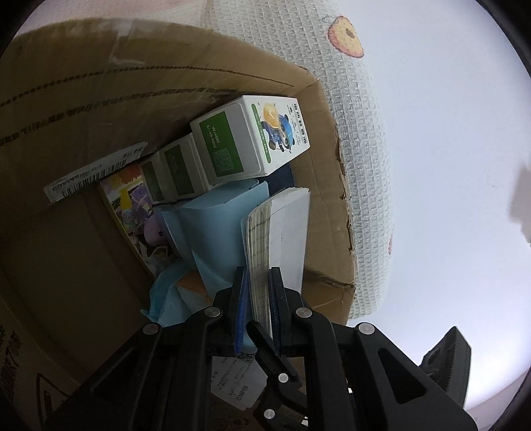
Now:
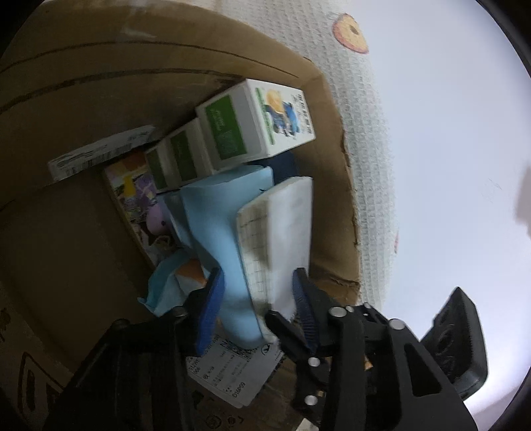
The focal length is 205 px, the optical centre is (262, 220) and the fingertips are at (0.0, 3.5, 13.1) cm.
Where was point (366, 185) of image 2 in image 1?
[361, 191]
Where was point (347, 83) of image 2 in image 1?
[343, 89]
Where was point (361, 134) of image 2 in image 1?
[356, 141]
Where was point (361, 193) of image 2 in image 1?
[355, 198]
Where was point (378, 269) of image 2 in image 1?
[373, 270]
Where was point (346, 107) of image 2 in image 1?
[341, 114]
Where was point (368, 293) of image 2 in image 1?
[364, 293]
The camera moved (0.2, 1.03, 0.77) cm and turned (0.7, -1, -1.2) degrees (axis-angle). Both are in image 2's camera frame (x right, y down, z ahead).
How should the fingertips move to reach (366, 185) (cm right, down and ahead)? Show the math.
Match in image 1: (361, 191)
Lens distortion: too large to triangulate
Depth by eye: about 20.4 cm
Right of the camera: about 11.6 cm
Down from the camera: about -3.9 cm
From the fingertips = (right, down, depth) - fingertips = (11.6, -3.9, 20.4) - (0.0, 3.5, 13.1) = (11.6, -7.4, 7.3) cm
Between the fingers? no
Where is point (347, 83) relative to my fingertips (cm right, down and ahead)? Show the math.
Match in image 1: (343, 89)
Lens distortion: too large to triangulate
Depth by eye: about 16.7 cm
Right of the camera: about 9.1 cm
Down from the camera: about -14.5 cm
From the fingertips = (right, down, depth) - fingertips = (9.1, -14.5, 16.7) - (0.0, 3.5, 13.1) = (9.1, -18.0, 3.6) cm
Between the fingers? no
